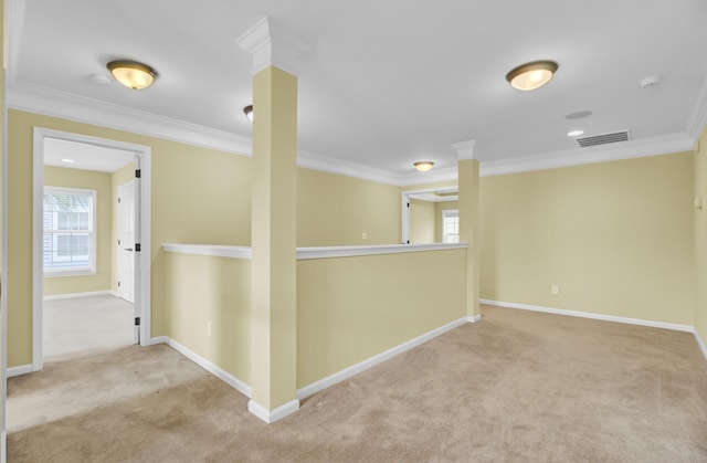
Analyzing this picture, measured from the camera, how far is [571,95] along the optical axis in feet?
10.0

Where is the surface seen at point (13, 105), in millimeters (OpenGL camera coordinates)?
(-2864, 1062, -2820)

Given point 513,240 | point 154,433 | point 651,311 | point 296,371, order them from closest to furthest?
1. point 154,433
2. point 296,371
3. point 651,311
4. point 513,240

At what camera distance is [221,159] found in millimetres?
4180

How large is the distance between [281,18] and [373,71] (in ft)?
2.88

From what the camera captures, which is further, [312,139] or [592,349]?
[312,139]

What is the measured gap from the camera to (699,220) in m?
3.63

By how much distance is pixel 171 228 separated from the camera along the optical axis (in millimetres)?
3736

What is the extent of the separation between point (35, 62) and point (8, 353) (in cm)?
235

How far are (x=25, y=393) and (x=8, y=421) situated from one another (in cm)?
46

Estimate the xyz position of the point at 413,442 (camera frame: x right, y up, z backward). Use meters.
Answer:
(0.35, -1.23, -1.95)

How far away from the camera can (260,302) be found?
2.18 metres

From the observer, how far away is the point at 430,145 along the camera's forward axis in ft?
15.6

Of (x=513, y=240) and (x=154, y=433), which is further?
(x=513, y=240)

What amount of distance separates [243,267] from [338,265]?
0.74 meters

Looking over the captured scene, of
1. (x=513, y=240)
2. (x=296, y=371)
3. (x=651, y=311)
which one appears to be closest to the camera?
(x=296, y=371)

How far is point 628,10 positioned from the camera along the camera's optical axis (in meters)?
1.92

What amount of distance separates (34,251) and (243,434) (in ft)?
8.31

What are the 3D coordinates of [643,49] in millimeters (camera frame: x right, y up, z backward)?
(1986, 1249, -2291)

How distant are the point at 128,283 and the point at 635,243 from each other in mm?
7915

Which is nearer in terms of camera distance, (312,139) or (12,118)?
(12,118)

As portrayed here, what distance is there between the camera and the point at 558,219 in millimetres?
5070

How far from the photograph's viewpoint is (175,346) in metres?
3.46
